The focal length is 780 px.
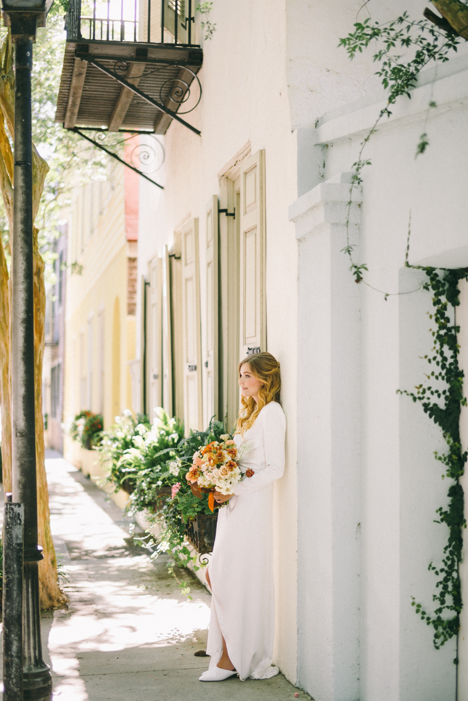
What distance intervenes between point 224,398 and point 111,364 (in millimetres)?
9009

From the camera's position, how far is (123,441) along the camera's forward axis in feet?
31.4

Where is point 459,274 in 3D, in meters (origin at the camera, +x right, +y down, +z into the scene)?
(1.20, -0.40, 4.13)

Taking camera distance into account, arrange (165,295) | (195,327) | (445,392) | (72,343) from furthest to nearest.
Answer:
1. (72,343)
2. (165,295)
3. (195,327)
4. (445,392)

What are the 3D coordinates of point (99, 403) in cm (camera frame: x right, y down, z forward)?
(-295, 116, 1694)

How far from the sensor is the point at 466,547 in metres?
4.00

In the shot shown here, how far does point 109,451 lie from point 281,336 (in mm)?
5248

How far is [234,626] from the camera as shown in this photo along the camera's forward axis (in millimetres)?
4809

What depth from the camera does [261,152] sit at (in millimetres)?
5541

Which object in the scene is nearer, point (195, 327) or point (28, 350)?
point (28, 350)

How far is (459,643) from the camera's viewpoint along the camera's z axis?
404 cm

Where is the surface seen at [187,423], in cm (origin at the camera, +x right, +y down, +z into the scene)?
(-50, 77, 821)

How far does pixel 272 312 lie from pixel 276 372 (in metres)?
0.49

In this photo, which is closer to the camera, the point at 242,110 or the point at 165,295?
the point at 242,110

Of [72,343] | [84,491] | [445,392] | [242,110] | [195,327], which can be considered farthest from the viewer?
[72,343]

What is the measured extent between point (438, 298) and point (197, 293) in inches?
153

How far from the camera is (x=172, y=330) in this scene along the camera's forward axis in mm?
9173

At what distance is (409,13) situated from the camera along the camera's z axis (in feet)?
17.1

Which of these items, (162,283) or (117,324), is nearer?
(162,283)

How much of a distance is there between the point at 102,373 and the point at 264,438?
12289 millimetres

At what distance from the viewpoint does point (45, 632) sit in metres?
5.91

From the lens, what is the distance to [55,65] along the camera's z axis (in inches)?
406

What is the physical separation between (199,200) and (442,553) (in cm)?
479
